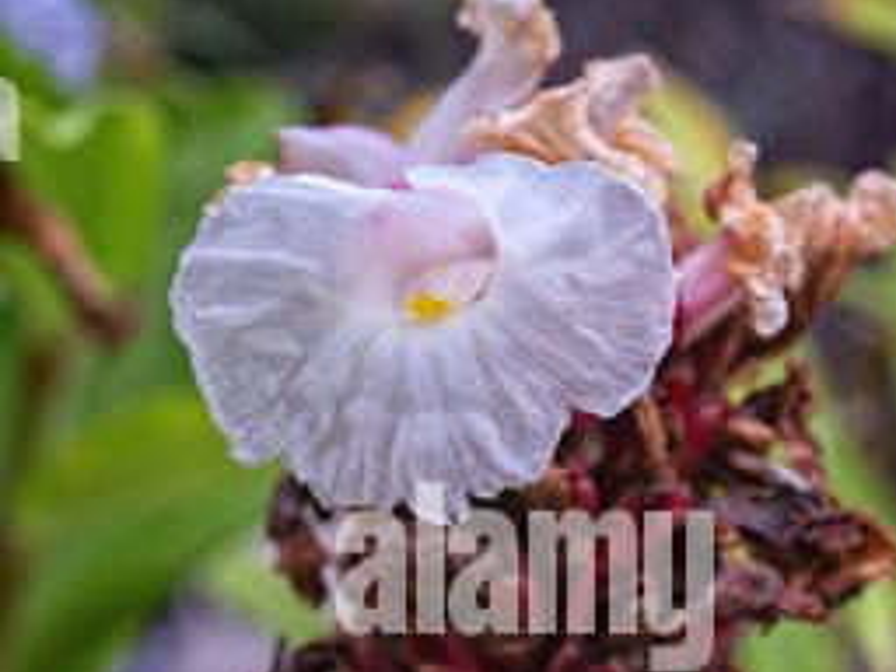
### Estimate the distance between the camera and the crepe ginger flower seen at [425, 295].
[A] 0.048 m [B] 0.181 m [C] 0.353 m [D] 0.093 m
C

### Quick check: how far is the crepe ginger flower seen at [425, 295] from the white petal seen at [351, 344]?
0.010 m

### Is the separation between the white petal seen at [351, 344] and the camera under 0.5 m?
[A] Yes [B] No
A

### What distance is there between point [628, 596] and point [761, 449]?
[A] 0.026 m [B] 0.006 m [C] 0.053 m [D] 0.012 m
A

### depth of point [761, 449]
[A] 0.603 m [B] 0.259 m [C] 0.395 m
C

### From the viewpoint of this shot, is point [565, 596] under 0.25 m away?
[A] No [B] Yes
A

